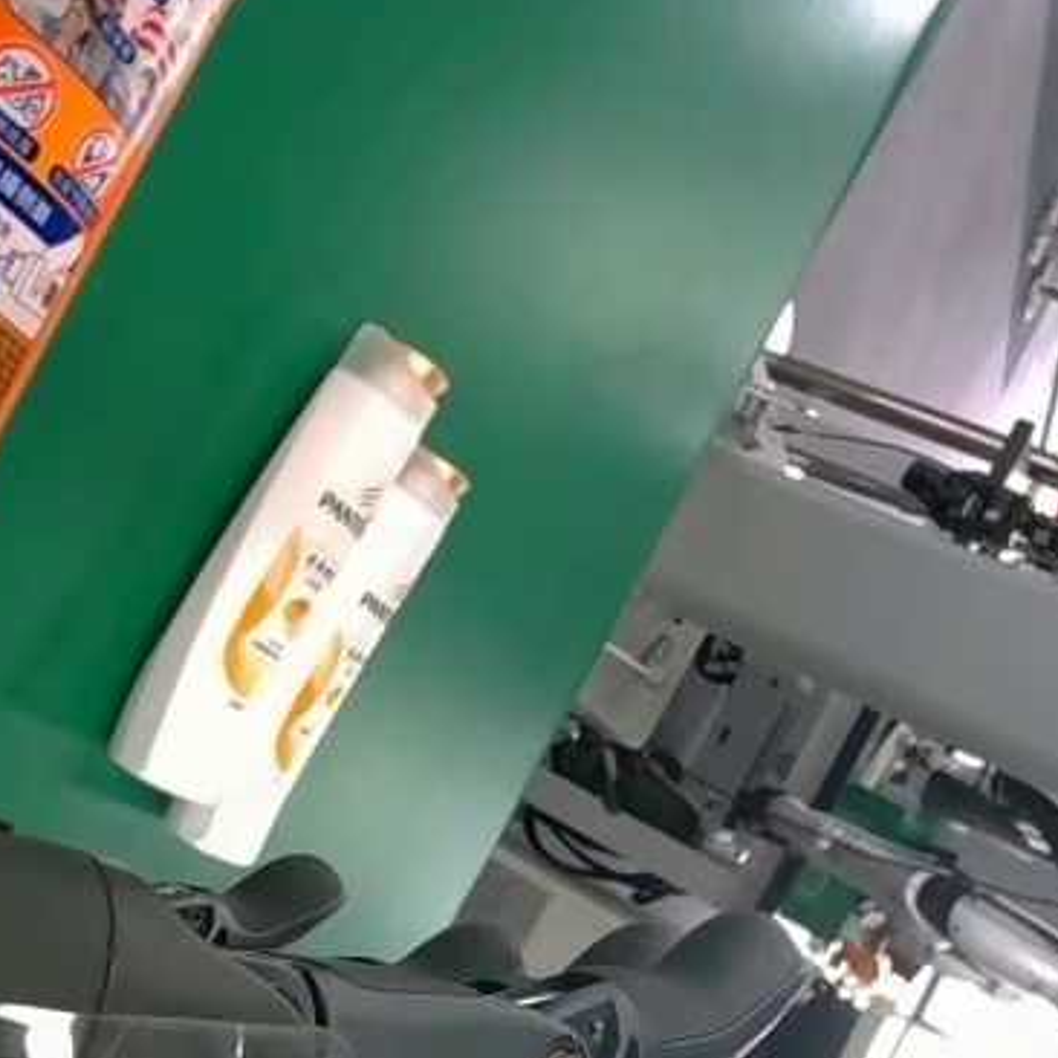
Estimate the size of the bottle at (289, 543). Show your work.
Physical span ≈ 19.1 cm
Edges: (151, 782), (406, 345)
Span in pixels = √((406 - 151)² + (782 - 345)²) = 506 px
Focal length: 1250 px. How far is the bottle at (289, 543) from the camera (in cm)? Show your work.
Distance = focal length · physical span / span in pixels = 1250 · 19.1 / 506 = 47.2 cm
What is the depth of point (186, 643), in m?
0.458
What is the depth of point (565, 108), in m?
0.549
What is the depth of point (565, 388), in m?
0.671
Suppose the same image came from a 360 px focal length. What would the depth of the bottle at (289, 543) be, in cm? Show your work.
Distance = focal length · physical span / span in pixels = 360 · 19.1 / 506 = 13.6 cm
